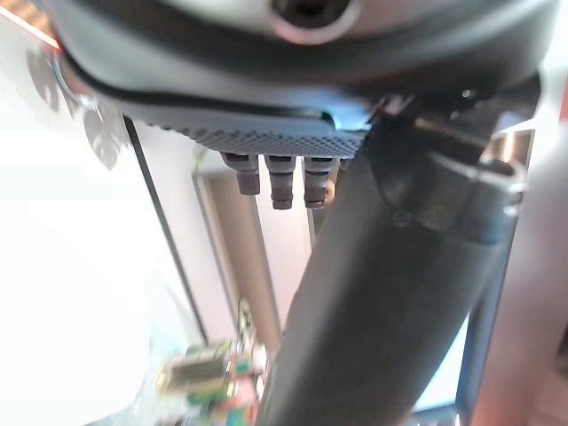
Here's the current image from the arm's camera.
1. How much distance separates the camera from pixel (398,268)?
5.8 cm.
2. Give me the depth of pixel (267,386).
9.3 cm.
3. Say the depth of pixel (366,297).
6.2 cm.
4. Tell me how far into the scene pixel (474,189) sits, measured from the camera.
5.2 cm.
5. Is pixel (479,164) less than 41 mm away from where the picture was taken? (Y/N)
N.
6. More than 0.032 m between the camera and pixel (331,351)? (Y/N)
Y.
